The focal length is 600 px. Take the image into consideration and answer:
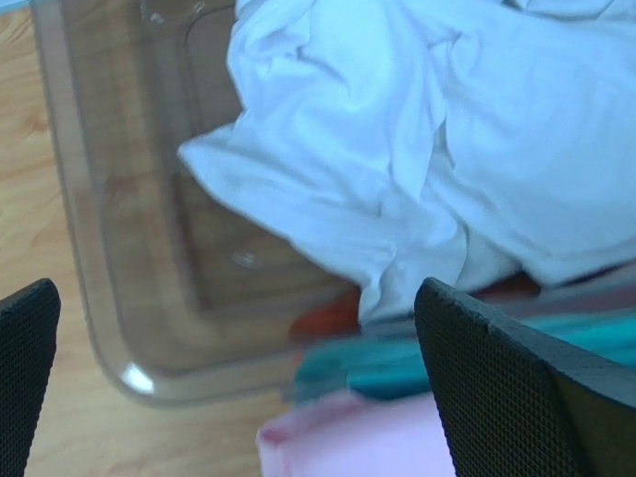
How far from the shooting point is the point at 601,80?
14.92 inches

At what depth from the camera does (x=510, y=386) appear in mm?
104

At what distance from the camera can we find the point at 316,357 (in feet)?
1.04

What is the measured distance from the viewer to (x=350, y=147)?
0.37 metres

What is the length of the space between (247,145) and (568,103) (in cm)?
19.7

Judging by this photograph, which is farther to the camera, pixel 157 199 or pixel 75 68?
pixel 157 199

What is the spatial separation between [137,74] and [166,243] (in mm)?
121

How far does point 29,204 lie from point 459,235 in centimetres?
28.6

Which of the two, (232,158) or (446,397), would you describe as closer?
(446,397)

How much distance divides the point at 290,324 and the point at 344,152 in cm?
11.5

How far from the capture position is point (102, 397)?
1.263 feet

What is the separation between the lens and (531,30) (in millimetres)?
372

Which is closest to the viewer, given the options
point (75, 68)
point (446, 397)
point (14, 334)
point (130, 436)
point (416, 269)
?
point (14, 334)

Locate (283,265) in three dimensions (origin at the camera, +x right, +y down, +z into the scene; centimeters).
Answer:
(-2.4, 1.8, 39.1)

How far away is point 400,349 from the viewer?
31.0 centimetres

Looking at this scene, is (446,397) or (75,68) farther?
(75,68)

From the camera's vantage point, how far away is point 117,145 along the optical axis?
0.40 metres

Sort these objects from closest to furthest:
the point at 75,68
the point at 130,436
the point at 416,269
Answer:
the point at 75,68
the point at 416,269
the point at 130,436

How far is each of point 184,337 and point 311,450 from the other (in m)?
0.15

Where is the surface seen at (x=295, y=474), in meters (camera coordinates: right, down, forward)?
(-0.011, 0.102, 0.262)

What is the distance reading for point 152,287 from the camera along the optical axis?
0.39m

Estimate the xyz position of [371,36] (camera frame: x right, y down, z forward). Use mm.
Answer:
(32, -124, 367)

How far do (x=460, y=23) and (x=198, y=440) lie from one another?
30.8 cm
